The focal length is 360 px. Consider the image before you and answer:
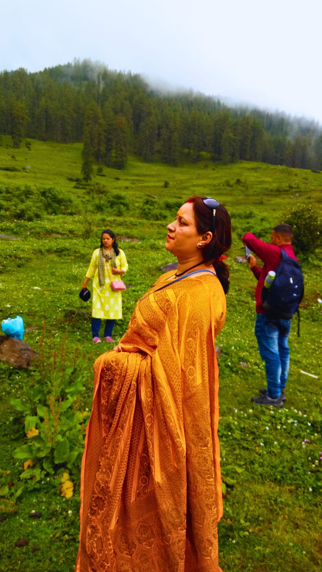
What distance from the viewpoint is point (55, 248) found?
15.9 metres

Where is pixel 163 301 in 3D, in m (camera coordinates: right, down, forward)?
(0.02, 0.09, 2.18)

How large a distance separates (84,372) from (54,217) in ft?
64.3

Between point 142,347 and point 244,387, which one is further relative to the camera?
point 244,387

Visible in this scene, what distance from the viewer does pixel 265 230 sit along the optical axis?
27016 millimetres

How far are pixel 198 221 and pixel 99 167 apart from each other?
70845 mm

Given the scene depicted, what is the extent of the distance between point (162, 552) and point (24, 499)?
216 centimetres

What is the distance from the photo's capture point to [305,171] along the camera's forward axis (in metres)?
78.8

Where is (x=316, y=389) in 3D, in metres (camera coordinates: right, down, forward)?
(3.02, 2.01, 7.06)

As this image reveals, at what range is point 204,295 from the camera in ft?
6.99

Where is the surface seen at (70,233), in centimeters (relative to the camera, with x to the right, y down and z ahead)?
(-484, -281, 1956)

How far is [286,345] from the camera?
5992 millimetres

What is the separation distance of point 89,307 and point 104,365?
25.6 feet

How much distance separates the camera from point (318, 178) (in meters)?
71.4

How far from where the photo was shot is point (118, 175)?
6912 centimetres

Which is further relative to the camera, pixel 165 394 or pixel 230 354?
pixel 230 354

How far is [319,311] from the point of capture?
1246 centimetres

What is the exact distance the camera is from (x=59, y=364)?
4926 millimetres

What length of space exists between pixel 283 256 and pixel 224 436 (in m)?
2.75

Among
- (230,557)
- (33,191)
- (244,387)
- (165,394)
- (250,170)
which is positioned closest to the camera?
(165,394)

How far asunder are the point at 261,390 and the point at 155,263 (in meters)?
9.59

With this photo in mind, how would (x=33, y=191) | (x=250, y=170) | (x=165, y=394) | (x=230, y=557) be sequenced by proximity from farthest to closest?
(x=250, y=170) → (x=33, y=191) → (x=230, y=557) → (x=165, y=394)

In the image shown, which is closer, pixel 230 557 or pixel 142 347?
pixel 142 347
